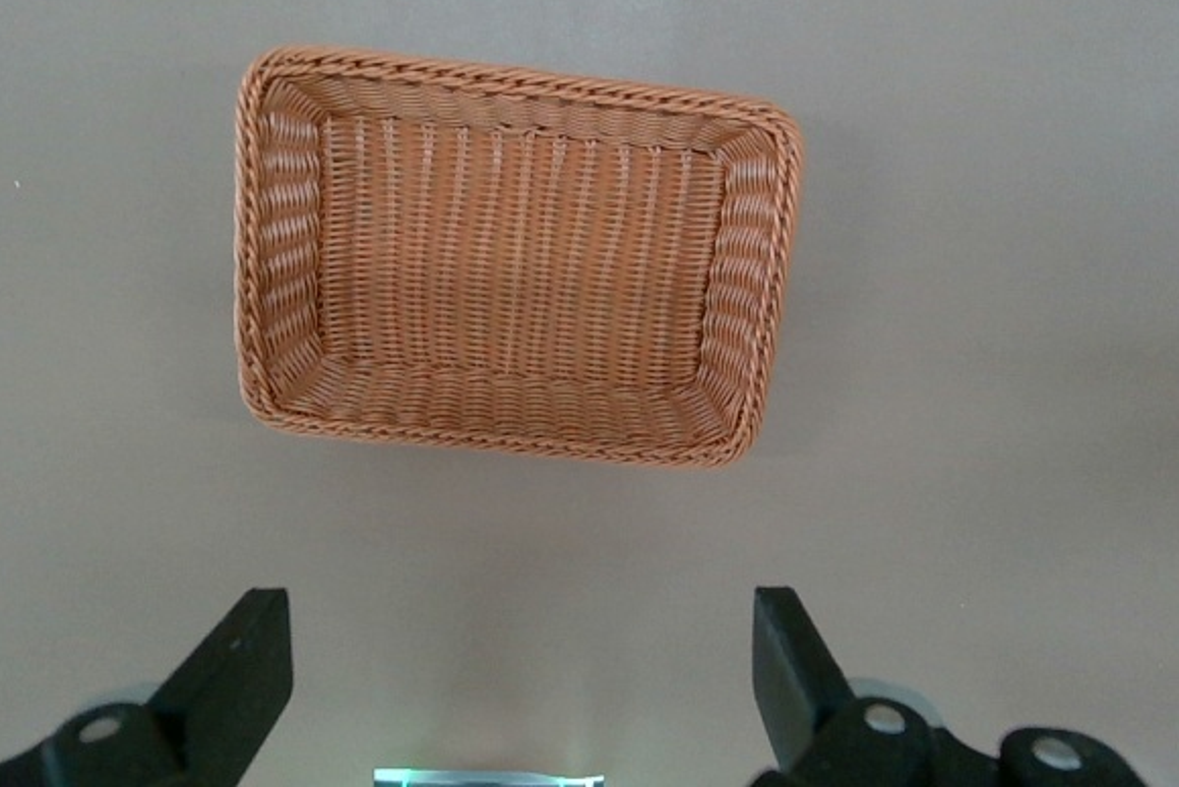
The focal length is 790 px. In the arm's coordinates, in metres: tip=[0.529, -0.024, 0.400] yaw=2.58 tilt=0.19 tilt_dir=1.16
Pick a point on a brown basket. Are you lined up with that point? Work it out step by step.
Brown basket: at (511, 259)
Where the gripper would land: (540, 243)
Offset right in the picture ≈ -0.021 m
Offset up in the picture ≈ -0.011 m
Picture right, in the arm's axes = (cos(yaw), sin(yaw)) = (cos(2.58), sin(2.58)) = (-0.846, 0.533)
Picture up, in the arm's axes = (-sin(yaw), cos(yaw)) = (-0.533, -0.846)
Move = offset right × picture right + offset up × picture up = -0.021 × (-0.846, 0.533) + (-0.011) × (-0.533, -0.846) = (0.024, -0.002) m
Target = tip + move = (0.529, -0.024) + (0.024, -0.002) = (0.553, -0.026) m
Length of the move = √(0.024² + (-0.002)²) = 0.024 m
Lined up (within 0.02 m)? 0.024 ≥ 0.02, so no
